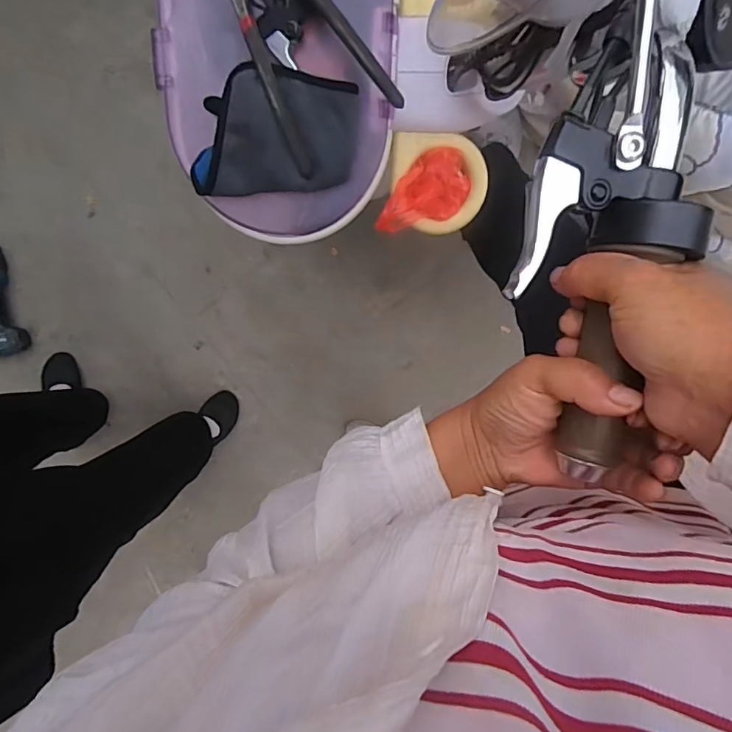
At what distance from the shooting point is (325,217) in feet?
2.001

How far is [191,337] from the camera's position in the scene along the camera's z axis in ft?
4.194

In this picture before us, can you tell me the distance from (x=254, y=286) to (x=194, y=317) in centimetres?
17.6

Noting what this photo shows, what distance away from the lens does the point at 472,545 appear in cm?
21.5

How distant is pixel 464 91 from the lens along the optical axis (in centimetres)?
57.3

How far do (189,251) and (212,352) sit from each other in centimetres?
26.4

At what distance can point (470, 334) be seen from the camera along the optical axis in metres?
1.344

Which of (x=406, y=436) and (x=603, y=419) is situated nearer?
(x=603, y=419)

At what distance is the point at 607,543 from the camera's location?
0.219 metres

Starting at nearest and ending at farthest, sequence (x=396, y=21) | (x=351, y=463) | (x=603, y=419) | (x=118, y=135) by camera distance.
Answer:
1. (x=603, y=419)
2. (x=351, y=463)
3. (x=396, y=21)
4. (x=118, y=135)

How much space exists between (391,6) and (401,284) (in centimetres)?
79.2

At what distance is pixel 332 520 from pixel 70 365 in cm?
121.9

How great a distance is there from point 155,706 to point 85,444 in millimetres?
1219

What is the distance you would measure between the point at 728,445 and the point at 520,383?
0.332 ft

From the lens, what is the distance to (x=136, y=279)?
4.076ft

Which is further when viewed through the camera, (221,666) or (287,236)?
(287,236)

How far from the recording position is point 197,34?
0.564 m

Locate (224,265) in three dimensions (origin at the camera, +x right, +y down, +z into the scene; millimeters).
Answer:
(-364, -255, 1261)

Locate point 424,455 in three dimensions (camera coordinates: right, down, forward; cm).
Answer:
(3.7, 5.7, 31.3)

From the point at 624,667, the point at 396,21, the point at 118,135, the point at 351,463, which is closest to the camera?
the point at 624,667

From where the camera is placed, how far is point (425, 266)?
1.304 metres

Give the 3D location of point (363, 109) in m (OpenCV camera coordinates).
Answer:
(-0.004, -0.299, 0.587)

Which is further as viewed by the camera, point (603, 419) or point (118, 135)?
point (118, 135)
